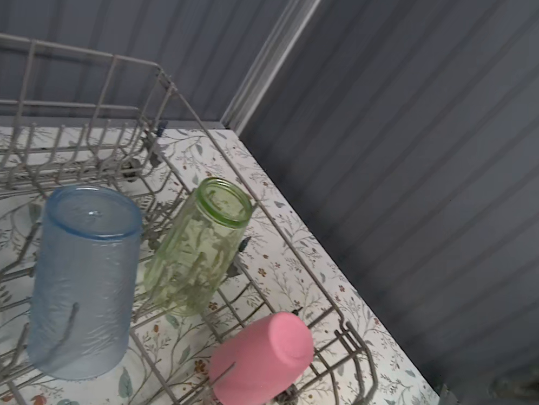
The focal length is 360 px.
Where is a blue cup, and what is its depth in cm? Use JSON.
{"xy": [86, 267], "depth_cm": 26.2}
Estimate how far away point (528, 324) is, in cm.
65.1
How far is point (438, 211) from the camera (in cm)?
68.8
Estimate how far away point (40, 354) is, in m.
0.298
